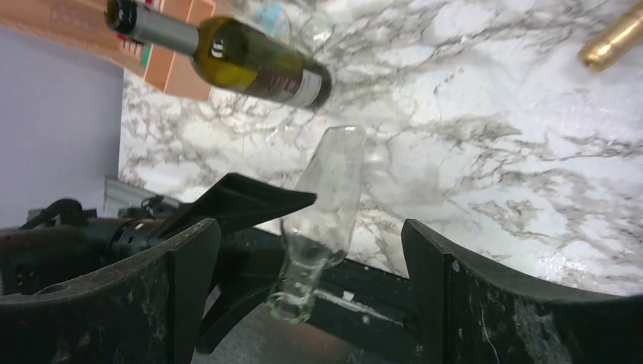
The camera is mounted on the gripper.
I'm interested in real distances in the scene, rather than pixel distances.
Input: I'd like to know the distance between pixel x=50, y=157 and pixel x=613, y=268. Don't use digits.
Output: thirty-eight inches
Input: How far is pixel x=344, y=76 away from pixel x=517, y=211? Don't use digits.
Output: eleven inches
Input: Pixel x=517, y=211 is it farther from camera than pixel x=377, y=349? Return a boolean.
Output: false
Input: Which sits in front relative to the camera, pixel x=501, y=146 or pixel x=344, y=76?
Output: pixel x=501, y=146
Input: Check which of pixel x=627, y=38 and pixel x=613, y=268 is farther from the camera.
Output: pixel x=613, y=268
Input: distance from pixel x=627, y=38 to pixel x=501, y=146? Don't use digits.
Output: five inches
